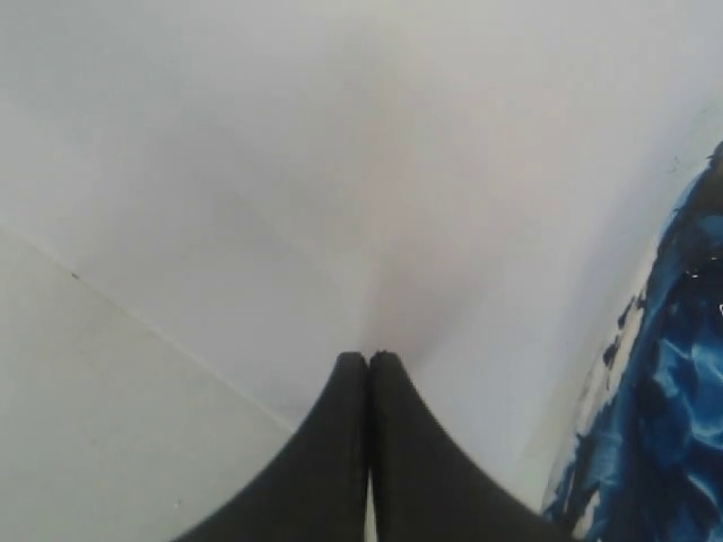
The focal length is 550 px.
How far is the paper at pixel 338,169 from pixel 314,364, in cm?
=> 4.8 cm
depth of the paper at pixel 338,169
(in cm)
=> 13.8 cm
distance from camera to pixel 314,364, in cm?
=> 12.9 cm
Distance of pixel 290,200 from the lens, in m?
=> 0.132 m
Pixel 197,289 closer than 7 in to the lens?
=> yes
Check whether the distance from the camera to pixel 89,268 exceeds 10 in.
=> no
